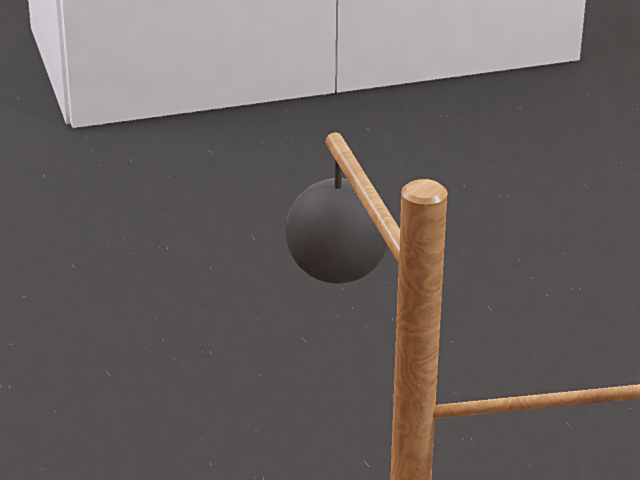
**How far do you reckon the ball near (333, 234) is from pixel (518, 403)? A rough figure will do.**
roughly 14 centimetres

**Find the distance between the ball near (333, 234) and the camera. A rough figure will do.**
86 centimetres from the camera.

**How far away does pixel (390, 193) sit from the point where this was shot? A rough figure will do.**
The depth is 146 centimetres.

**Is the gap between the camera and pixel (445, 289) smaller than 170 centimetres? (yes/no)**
Yes.

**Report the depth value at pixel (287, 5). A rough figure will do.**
Depth: 155 centimetres.

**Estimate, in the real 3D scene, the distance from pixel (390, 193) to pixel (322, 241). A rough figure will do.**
Close to 60 centimetres.

